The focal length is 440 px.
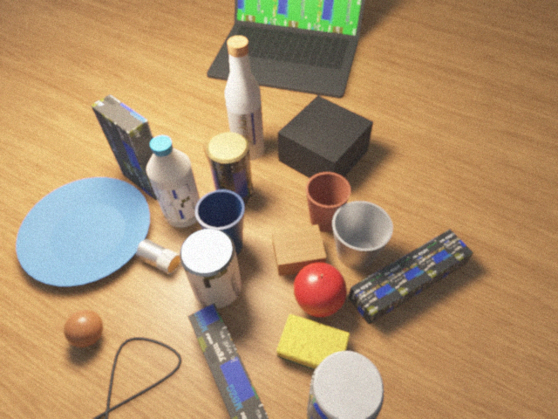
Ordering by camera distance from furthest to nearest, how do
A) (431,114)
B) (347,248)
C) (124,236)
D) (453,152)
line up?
1. (431,114)
2. (453,152)
3. (124,236)
4. (347,248)

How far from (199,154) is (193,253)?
307 millimetres

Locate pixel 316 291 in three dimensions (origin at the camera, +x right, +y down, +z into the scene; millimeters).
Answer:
(50, 111, 600)

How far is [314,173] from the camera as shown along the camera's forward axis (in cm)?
78.1

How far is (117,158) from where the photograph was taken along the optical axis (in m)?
0.77

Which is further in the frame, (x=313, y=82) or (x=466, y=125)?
(x=313, y=82)

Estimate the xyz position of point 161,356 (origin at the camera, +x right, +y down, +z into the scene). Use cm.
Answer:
(-16.4, 20.5, 61.8)

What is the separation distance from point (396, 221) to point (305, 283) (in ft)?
0.74

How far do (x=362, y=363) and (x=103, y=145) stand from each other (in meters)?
0.65

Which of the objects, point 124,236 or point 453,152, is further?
point 453,152

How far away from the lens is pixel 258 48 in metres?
1.02

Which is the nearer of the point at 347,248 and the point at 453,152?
the point at 347,248

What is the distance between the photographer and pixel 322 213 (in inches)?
26.77

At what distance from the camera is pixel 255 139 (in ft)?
2.60

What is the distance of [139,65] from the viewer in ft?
3.32

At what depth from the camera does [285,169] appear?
2.680 feet

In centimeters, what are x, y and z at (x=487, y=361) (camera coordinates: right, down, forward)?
(28.6, 20.8, 60.6)

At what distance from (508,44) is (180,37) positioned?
2.548ft

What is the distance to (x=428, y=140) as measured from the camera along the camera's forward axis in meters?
0.85

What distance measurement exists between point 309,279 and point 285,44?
2.079 ft

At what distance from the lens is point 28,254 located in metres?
0.70

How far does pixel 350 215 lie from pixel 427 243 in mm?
125

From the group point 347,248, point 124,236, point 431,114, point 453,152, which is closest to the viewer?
point 347,248
